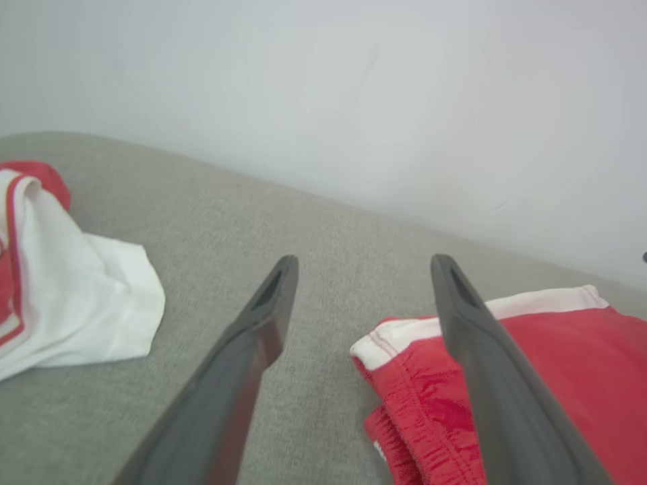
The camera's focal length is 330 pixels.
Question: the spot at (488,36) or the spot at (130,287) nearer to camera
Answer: I'd say the spot at (130,287).

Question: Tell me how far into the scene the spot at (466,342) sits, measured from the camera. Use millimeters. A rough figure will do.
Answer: It's about 75mm away.

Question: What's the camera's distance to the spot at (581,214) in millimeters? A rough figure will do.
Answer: Somewhere near 496mm.

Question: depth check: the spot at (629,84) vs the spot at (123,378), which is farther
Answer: The spot at (629,84) is the farther one.

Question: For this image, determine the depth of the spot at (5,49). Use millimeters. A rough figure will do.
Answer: I'd say 480mm.

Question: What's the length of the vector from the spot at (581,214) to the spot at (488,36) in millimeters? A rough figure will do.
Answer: They're about 323mm apart.

